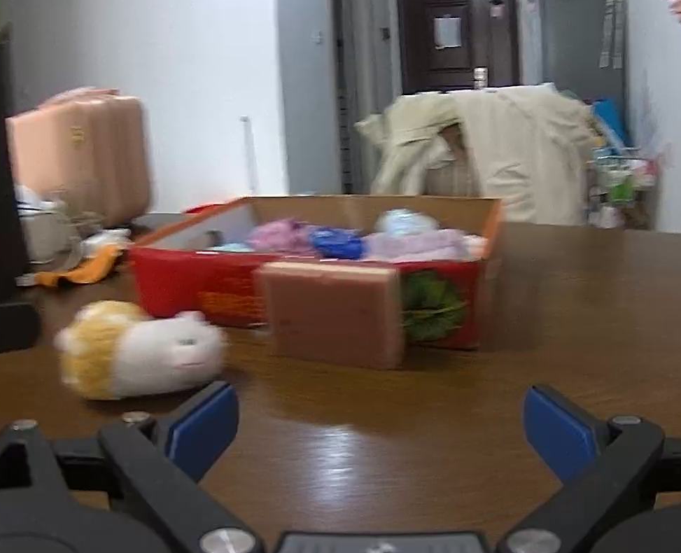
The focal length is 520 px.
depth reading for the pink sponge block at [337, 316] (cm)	36.8
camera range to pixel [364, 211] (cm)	61.1
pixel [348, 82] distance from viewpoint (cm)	401.5
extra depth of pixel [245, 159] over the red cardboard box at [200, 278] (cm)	271.4
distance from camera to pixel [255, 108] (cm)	302.0
